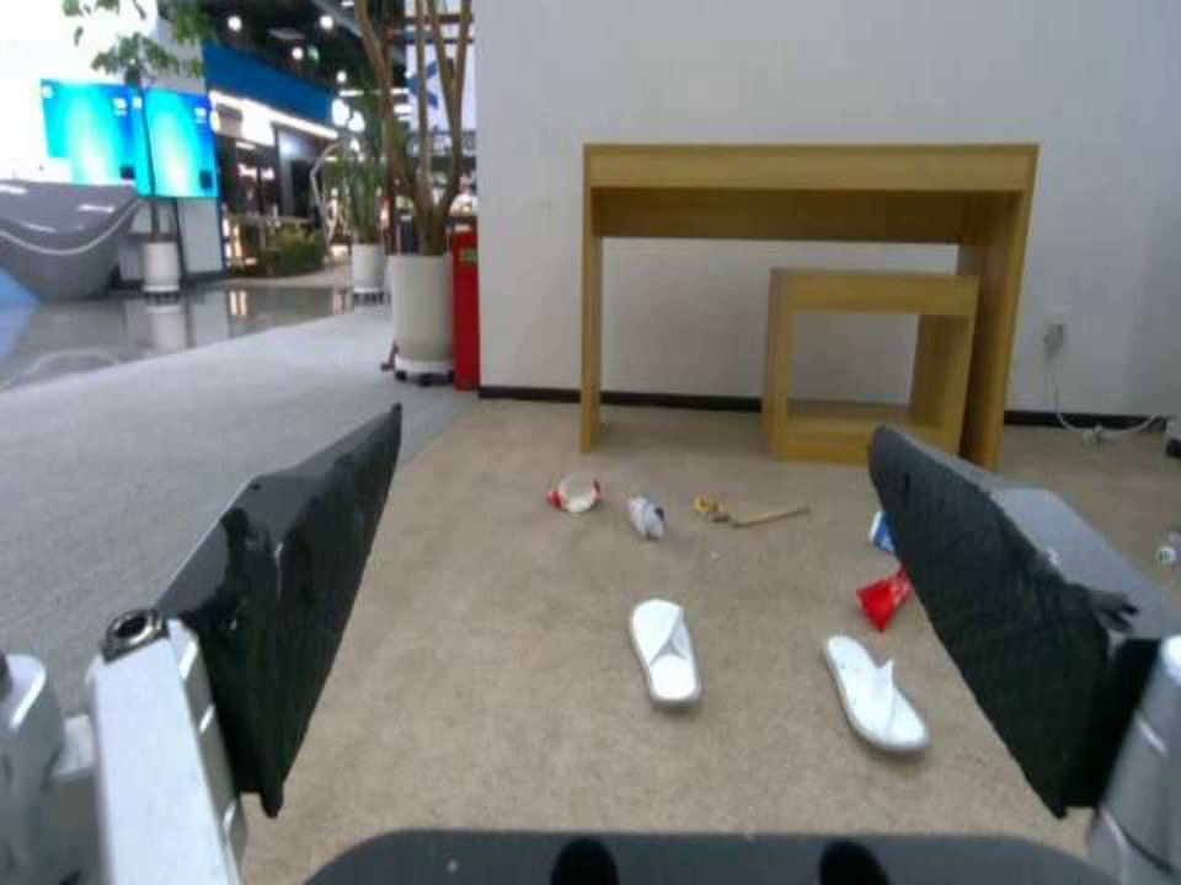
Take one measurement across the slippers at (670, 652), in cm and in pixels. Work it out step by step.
Physical size ≈ 9.4 cm
Endpoints: (639, 661), (693, 647)
Apparent size = √((693 − 639)² + (661 − 647)²) = 56 px
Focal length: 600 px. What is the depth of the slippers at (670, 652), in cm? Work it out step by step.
Distance from the camera = focal length × physical size / apparent size = 600 × 9.4 / 56 = 100.7 cm
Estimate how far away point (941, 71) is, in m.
2.179
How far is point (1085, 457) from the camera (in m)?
2.016
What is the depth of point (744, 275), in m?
2.395
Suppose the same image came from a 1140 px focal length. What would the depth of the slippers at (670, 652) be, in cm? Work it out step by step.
Distance from the camera = focal length × physical size / apparent size = 1140 × 9.4 / 56 = 191.4 cm
